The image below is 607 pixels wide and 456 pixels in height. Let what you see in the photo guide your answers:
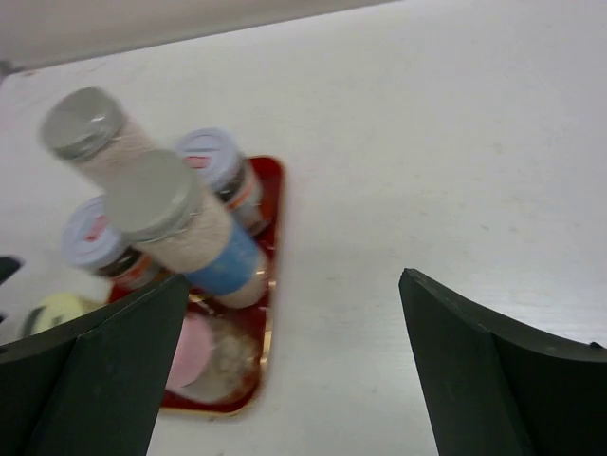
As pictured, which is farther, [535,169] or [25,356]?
[535,169]

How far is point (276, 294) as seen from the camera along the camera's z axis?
1.083ft

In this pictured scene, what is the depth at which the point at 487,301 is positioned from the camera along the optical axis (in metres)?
0.28

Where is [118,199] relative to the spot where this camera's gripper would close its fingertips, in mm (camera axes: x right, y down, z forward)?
(-105, -38, 70)

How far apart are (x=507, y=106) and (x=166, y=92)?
0.42 m

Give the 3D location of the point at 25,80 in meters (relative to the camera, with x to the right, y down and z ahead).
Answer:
(-0.484, -0.261, 0.638)

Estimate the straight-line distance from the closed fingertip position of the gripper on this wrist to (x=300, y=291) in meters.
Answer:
0.18

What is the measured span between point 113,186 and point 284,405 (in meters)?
0.20

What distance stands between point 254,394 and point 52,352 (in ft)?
0.76

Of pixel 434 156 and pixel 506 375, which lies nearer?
pixel 506 375

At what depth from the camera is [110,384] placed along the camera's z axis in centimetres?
9.1

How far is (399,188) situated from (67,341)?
30.8 cm

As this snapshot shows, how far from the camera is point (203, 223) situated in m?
0.23

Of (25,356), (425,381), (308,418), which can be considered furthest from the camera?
(308,418)

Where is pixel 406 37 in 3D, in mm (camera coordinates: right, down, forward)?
(120, -230, 439)

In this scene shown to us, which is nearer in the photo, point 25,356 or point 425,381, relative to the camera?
point 25,356

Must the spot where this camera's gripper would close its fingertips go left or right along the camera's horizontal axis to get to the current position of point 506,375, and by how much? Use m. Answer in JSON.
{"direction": "right", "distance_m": 0.043}

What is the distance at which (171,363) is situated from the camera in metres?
0.13

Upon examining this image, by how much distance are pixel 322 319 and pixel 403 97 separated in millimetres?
250

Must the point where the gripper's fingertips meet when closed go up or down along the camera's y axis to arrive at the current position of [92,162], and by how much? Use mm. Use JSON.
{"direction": "up", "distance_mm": 69}

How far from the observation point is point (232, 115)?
45.4 cm

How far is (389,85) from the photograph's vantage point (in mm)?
411

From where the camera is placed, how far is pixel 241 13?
1.776 feet

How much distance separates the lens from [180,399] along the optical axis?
0.29 metres

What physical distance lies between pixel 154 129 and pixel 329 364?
14.60 inches

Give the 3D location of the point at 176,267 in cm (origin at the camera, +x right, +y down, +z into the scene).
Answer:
(-8.4, 2.4, 24.4)

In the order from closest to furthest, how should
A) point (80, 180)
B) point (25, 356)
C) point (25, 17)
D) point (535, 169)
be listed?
point (25, 356) → point (535, 169) → point (80, 180) → point (25, 17)
